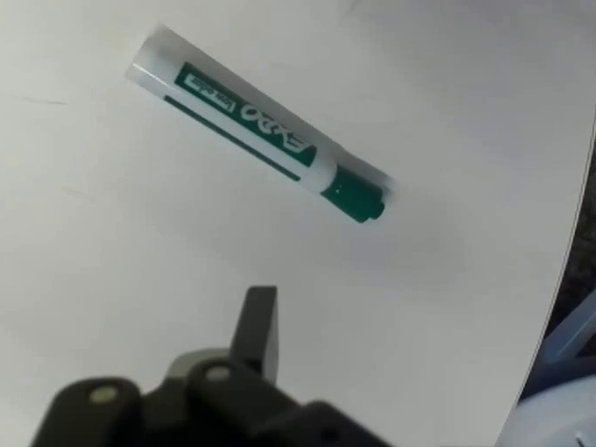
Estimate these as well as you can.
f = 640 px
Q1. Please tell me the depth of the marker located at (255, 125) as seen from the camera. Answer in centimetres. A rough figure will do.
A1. around 26cm

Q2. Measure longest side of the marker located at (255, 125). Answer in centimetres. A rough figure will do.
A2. around 12cm

